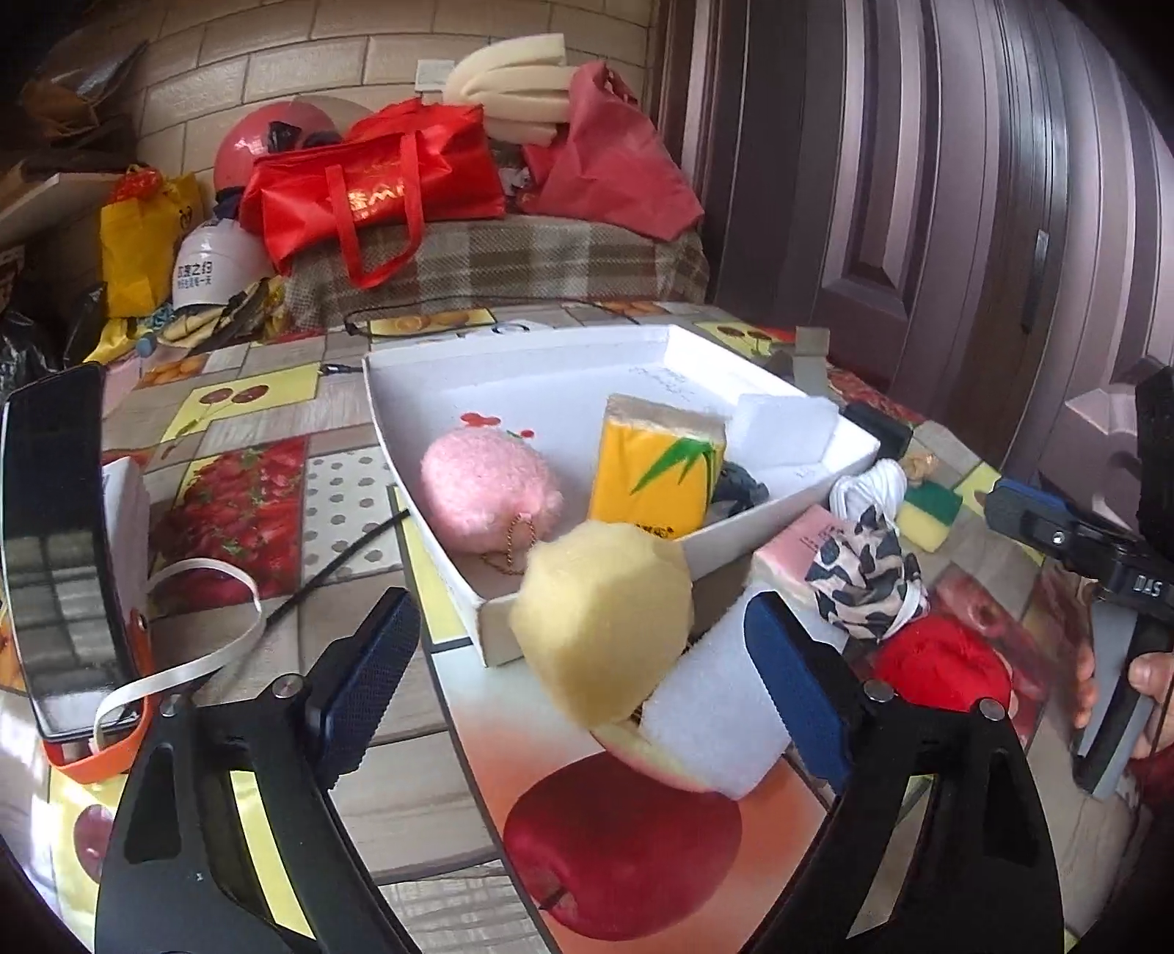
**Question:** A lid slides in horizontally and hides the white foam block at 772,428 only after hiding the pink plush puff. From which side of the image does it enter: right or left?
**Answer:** left

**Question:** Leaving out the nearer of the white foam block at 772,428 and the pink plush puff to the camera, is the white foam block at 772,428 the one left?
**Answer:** yes

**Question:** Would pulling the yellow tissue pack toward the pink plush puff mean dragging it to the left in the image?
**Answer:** yes

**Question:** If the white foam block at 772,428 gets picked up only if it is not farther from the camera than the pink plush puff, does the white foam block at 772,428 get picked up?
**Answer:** no

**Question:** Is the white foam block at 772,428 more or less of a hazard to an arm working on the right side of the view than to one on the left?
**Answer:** more

